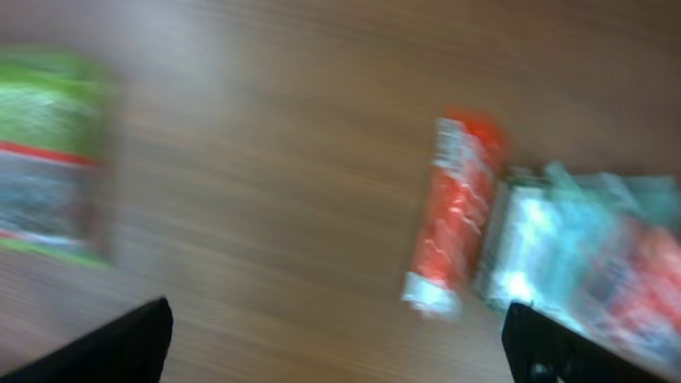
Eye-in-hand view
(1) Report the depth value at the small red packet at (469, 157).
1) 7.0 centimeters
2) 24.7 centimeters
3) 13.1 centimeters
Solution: 2
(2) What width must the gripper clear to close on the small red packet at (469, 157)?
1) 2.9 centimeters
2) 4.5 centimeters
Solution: 2
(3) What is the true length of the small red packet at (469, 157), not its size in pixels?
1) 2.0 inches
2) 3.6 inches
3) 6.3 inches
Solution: 3
